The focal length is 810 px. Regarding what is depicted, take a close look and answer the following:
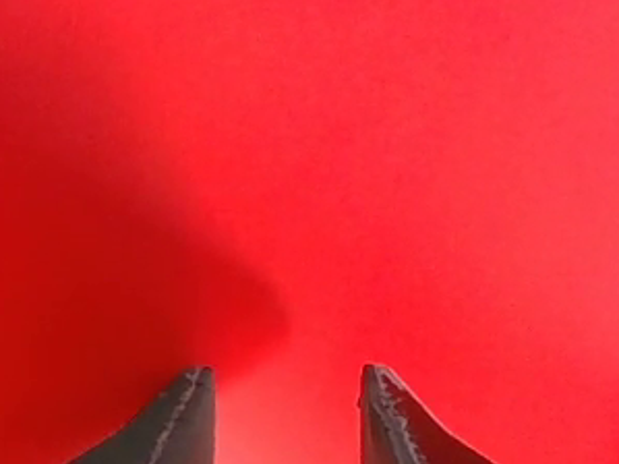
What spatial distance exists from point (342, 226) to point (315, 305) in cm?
1.6

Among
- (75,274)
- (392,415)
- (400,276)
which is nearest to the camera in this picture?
(392,415)

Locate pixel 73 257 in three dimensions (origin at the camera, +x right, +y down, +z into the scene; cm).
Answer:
(-4.1, 0.5, 13.8)

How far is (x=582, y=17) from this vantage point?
181 millimetres

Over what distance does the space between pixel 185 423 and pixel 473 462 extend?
41 millimetres

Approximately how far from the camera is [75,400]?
139 millimetres

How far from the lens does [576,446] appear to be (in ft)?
0.653

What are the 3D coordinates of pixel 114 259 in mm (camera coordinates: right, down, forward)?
(-34, 5, 141)

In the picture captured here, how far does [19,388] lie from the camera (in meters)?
0.134

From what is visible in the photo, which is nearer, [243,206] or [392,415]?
[392,415]

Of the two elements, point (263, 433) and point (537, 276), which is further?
point (537, 276)

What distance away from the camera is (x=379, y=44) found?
6.37 inches

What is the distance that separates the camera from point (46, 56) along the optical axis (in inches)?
5.22

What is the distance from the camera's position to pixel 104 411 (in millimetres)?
142

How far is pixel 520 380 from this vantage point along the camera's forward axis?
188 mm

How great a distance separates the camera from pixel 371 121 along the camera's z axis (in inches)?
6.40

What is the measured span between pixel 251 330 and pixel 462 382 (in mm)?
54

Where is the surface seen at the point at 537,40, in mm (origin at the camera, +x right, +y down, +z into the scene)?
(49, -41, 178)

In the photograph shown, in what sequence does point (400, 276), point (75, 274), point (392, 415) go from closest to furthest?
point (392, 415) < point (75, 274) < point (400, 276)

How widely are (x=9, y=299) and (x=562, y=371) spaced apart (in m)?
0.128

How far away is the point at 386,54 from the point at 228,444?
8.2 centimetres

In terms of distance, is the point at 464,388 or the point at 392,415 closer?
the point at 392,415

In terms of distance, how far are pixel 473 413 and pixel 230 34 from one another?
0.099m
